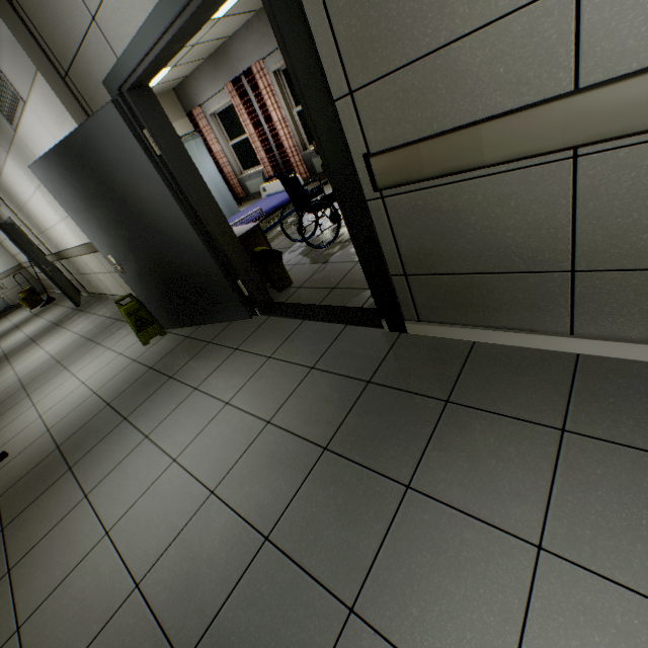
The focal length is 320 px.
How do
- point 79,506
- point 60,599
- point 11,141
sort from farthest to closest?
point 11,141
point 79,506
point 60,599

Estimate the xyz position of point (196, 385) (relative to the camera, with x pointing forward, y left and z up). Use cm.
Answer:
(283, 111, -54)

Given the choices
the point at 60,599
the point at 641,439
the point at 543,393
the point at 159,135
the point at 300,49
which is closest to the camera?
the point at 641,439

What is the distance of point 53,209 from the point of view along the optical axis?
16.8 ft

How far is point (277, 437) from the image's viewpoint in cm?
199

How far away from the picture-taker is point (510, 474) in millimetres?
1338

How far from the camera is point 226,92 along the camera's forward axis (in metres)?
7.93

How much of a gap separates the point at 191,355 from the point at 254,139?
6.97m

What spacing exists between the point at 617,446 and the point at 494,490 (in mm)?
500

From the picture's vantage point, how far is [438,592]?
114 cm

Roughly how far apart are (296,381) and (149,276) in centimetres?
223

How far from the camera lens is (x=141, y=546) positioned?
69.4 inches

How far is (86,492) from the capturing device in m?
2.29

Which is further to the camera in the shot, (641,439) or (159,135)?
(159,135)

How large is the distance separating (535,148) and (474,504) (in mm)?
1385

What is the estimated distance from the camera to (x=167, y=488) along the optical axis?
6.62ft

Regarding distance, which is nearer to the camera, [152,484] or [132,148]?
[152,484]

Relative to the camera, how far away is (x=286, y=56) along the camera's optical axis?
4.99ft

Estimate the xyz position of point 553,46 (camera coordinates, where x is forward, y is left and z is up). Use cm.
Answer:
(103, -73, 88)

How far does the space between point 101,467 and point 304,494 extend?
1792mm

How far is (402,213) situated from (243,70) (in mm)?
7884

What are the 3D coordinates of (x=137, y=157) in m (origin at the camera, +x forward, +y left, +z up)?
(2.55, 1.47, 1.31)

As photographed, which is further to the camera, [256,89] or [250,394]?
[256,89]
